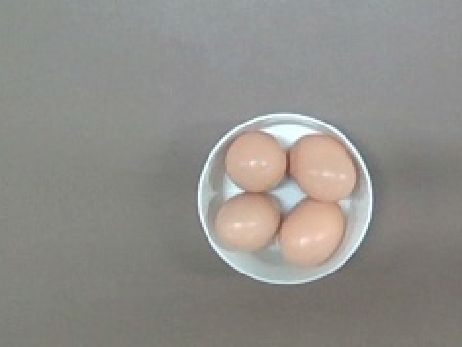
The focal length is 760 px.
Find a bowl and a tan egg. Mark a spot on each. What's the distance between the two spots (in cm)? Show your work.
Bowl: pixel (267, 265), depth ≈ 52.9 cm
Tan egg: pixel (314, 226), depth ≈ 51.9 cm
Gap in the image plane ≈ 4.4 cm
Depth gap = 52.9 − 51.9 = 1.0 cm
Distance = √(gap in the image plane² + depth gap²) = √(4.4² + 1.0²) = 4.5 cm
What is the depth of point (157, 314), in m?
0.57
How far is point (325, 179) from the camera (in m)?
0.51
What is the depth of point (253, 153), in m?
0.51
